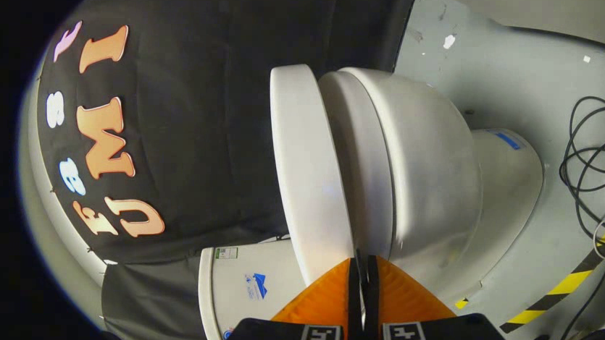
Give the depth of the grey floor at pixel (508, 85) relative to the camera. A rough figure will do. approximately 29 cm
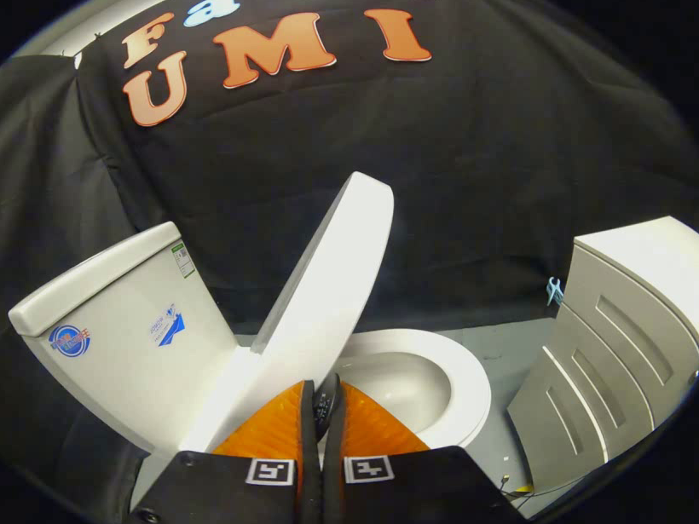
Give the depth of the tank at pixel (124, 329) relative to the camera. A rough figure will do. approximately 31 cm
